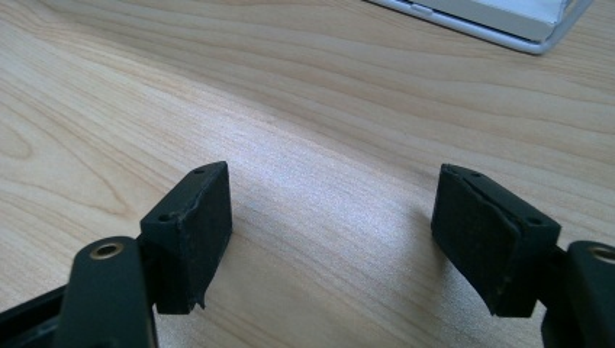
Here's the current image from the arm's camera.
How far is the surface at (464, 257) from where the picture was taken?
0.078 m or so.

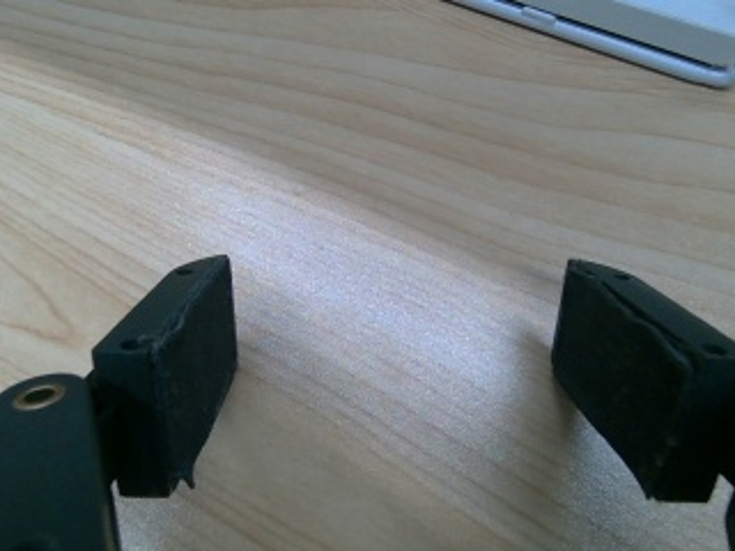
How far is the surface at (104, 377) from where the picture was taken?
0.062 m or so.

